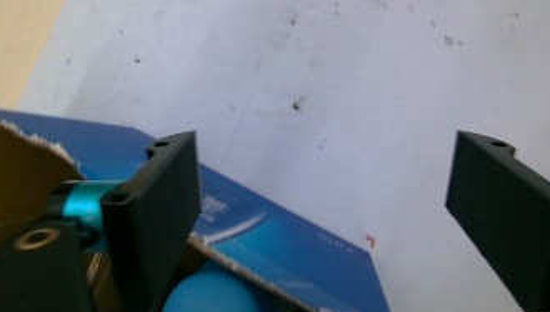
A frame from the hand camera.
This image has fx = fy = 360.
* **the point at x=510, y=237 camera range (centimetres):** 8
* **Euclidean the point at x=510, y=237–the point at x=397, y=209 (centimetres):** 24
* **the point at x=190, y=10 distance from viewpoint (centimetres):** 33
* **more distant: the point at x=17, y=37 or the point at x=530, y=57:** point at x=17, y=37
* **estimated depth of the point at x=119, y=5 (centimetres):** 34
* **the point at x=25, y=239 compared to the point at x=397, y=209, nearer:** point at x=25, y=239
